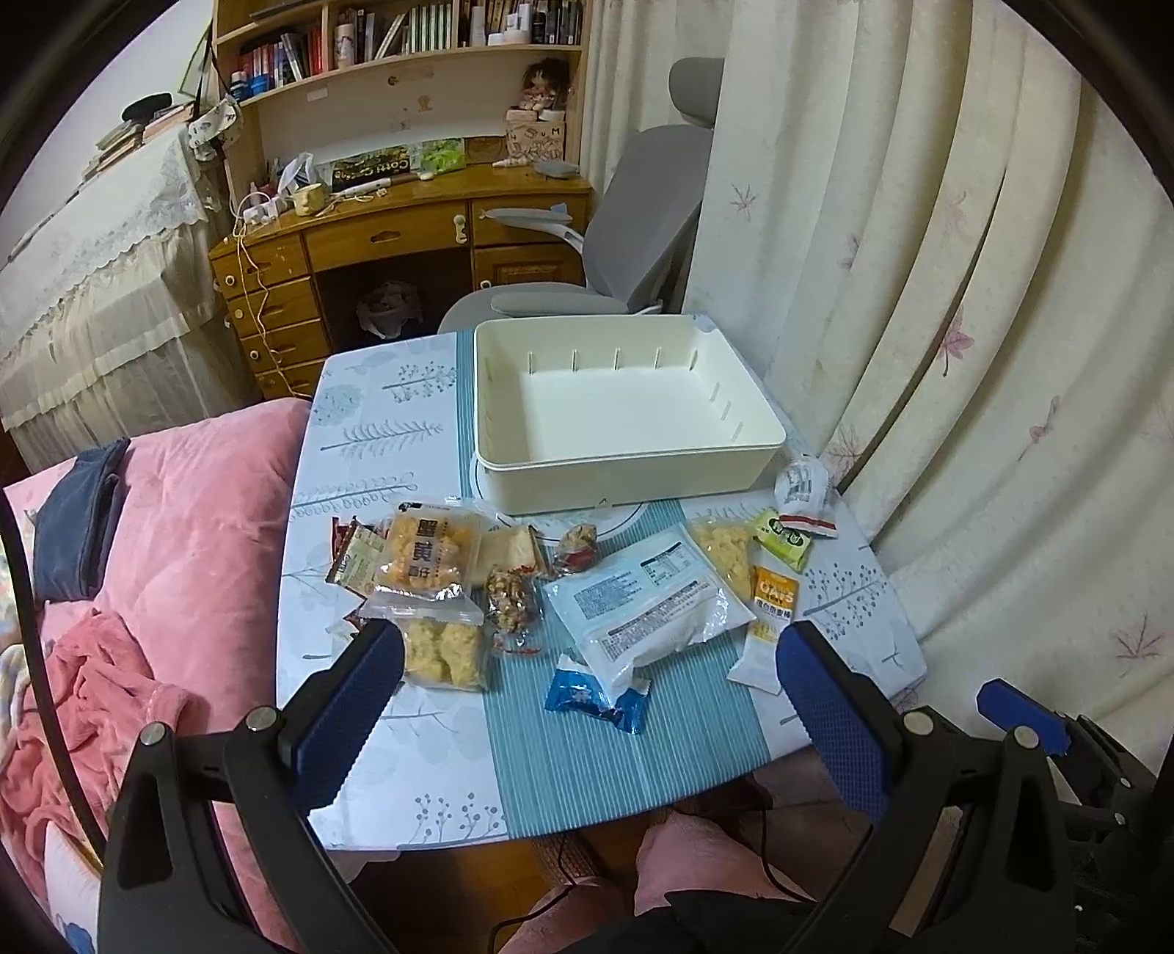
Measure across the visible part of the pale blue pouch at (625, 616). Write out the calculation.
True size ≈ 15.1 cm
Edges: (575, 646), (713, 565)
Apparent size = sqrt((713 - 575)^2 + (646 - 565)^2) = 160 px
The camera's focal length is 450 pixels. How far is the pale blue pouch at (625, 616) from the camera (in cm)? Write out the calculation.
Distance = focal length * true size / apparent size = 450 * 15.1 / 160 = 42.5 cm
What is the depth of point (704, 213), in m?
0.603
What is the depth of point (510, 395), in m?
0.602
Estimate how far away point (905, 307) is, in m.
0.332
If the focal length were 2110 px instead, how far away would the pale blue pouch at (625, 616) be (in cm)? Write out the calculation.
Distance = focal length * true size / apparent size = 2110 * 15.1 / 160 = 199.1 cm
